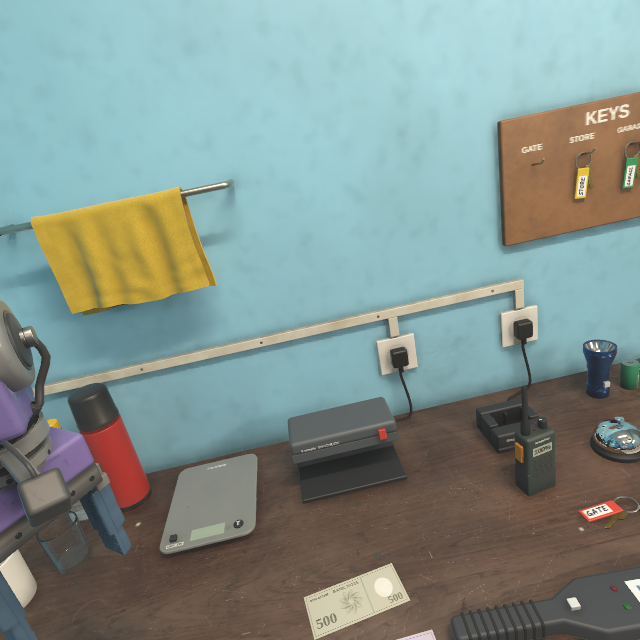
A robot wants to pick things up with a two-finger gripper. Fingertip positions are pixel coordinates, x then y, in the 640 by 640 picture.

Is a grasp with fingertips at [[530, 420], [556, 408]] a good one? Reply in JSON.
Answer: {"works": false, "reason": "misses"}

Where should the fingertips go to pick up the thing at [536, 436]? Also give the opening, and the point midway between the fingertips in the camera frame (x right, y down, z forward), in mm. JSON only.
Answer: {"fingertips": [[518, 395], [540, 408]], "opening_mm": 44, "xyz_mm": [328, 128, 694]}

